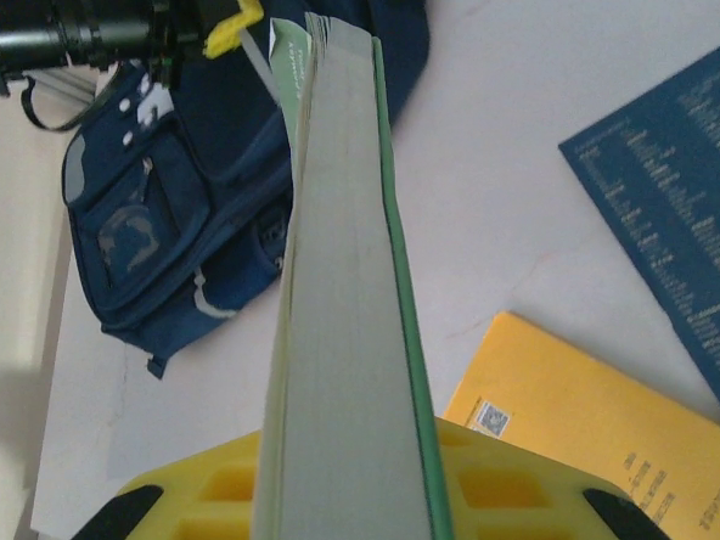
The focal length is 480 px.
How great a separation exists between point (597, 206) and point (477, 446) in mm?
245

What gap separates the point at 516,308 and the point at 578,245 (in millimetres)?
55

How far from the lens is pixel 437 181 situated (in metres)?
0.362

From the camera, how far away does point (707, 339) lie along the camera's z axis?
0.235 metres

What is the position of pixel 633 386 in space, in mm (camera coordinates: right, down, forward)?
(143, 61, 248)

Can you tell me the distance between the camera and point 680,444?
0.231 metres

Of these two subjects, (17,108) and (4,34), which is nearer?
(4,34)

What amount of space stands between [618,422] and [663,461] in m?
0.025

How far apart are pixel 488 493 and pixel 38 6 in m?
0.383

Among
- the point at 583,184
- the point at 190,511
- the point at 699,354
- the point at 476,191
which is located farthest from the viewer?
the point at 476,191

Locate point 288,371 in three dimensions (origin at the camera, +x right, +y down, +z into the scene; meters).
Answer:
(-0.008, 0.012, 0.054)

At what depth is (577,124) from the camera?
12.06 inches

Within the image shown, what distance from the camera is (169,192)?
0.446 meters

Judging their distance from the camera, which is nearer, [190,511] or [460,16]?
[190,511]

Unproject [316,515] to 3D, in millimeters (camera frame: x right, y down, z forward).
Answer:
(-4, 24, 47)

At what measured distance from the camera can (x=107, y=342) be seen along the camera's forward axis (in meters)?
0.611

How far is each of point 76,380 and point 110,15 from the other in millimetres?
501

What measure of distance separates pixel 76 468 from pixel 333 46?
683 millimetres

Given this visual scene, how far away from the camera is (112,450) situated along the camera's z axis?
557 mm

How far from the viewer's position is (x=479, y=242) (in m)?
0.331

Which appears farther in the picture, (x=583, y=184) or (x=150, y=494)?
(x=583, y=184)

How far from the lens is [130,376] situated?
1.851ft

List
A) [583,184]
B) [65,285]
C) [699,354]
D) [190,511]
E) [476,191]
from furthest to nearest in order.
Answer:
[65,285], [476,191], [583,184], [699,354], [190,511]
